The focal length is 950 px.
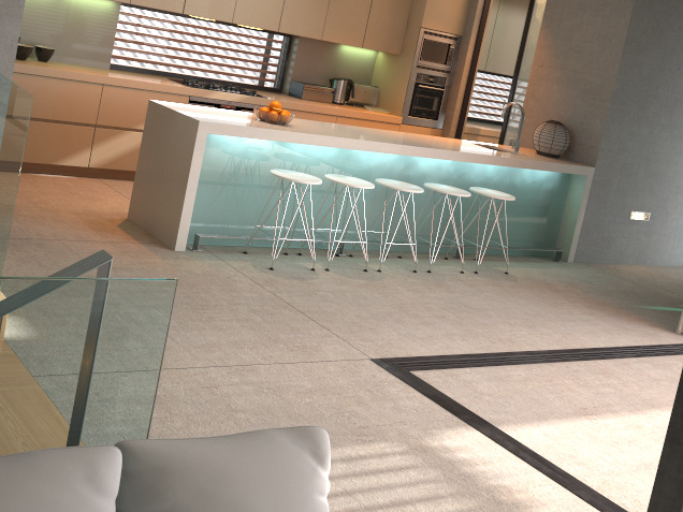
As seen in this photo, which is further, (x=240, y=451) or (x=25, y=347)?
(x=25, y=347)

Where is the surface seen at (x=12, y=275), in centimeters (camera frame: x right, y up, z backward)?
(-181, -11, -521)

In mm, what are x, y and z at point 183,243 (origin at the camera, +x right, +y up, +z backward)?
(-1070, 85, -6419)

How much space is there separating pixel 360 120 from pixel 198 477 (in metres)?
7.99

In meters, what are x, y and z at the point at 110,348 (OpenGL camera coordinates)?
(-0.57, -0.22, -2.35)

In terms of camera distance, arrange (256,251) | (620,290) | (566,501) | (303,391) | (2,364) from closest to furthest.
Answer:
(2,364), (566,501), (303,391), (256,251), (620,290)

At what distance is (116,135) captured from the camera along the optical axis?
8072mm

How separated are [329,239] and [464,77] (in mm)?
3992

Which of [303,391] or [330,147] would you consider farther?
[330,147]

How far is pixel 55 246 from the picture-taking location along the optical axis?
5.91 meters

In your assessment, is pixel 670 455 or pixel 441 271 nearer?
pixel 670 455

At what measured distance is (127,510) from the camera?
177 centimetres

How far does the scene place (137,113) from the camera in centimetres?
812

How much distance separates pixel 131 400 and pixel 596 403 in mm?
3513

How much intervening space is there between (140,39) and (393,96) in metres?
2.80

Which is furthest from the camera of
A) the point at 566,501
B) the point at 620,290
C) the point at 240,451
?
the point at 620,290

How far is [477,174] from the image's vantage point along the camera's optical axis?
26.6ft

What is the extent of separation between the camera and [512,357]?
5.76m

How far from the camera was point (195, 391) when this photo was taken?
14.0 ft

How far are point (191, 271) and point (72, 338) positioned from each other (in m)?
3.77

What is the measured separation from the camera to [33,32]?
7.96 meters

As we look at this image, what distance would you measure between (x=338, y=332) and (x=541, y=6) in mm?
5622

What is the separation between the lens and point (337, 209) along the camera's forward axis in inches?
289
